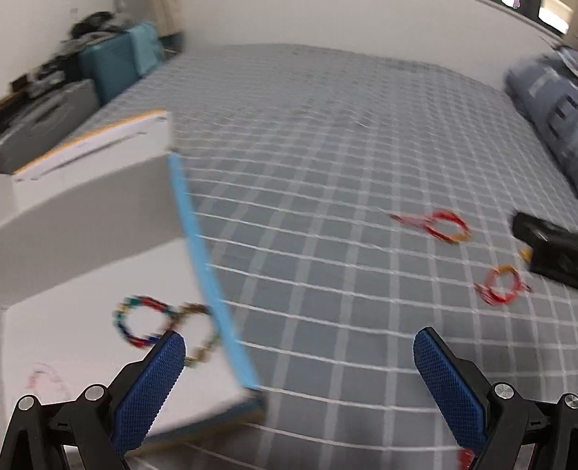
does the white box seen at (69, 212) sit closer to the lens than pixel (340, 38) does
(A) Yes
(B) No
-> (A)
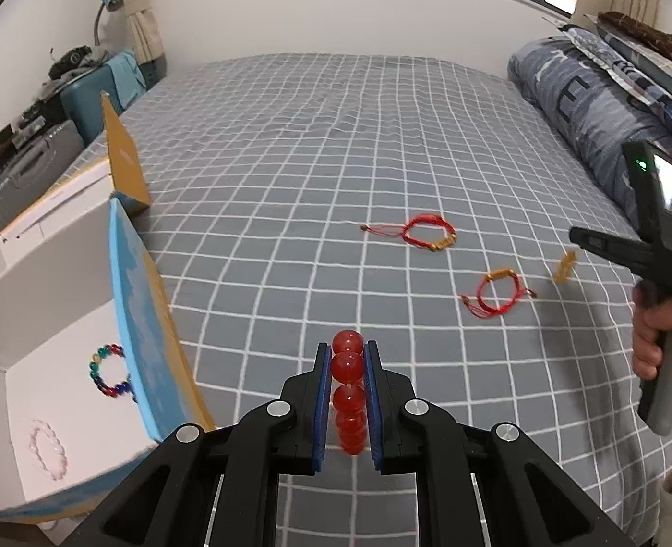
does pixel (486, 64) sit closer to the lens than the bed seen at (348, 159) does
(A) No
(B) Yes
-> (A)
